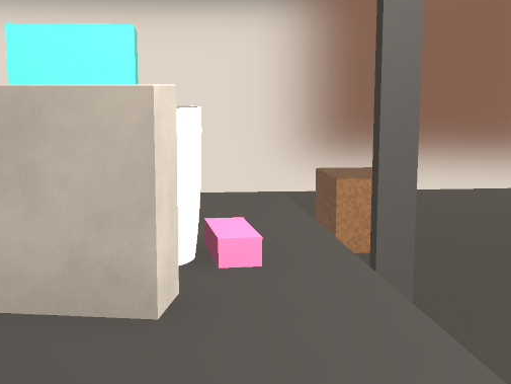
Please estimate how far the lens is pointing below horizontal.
8 deg
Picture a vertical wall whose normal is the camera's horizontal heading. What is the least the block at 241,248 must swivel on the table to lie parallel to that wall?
79 deg
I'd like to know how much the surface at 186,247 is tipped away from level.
83 deg
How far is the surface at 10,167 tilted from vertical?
0 deg
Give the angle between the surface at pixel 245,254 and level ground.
90 deg
